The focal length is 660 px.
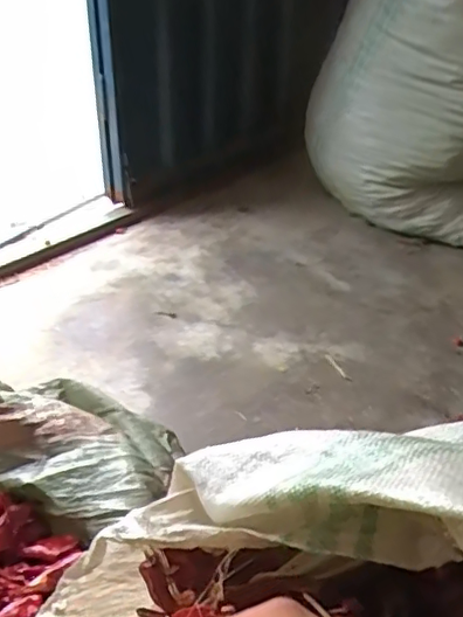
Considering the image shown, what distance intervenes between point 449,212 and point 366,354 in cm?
53.6

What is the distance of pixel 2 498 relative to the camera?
784 mm

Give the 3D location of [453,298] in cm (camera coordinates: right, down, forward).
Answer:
(51.8, -2.3, 151.5)

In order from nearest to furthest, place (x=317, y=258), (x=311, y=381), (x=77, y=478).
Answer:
1. (x=77, y=478)
2. (x=311, y=381)
3. (x=317, y=258)

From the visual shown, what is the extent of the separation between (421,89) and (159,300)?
0.758 metres

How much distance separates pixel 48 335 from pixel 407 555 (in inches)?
42.25

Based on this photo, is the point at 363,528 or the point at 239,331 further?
the point at 239,331

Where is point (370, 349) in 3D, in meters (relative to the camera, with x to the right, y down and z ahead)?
(0.285, 0.086, 1.334)

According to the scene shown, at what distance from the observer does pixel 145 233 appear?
5.628 feet

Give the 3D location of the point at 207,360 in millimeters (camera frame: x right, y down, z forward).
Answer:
(-46, 101, 1272)

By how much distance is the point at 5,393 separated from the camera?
0.857 m

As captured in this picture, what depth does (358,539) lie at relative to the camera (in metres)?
0.438

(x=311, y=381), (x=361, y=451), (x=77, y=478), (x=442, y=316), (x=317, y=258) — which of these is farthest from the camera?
(x=317, y=258)

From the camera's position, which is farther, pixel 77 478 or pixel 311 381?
pixel 311 381

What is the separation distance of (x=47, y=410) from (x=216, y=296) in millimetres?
697

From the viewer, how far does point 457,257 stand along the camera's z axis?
1688 millimetres

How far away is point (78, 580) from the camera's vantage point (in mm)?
501

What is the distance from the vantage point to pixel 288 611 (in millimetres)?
274

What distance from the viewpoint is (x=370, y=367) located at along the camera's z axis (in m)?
1.326

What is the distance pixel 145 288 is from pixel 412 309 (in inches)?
23.84

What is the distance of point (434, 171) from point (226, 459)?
1.214 m

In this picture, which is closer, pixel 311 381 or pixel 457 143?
pixel 311 381

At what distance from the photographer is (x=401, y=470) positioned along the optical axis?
389 mm
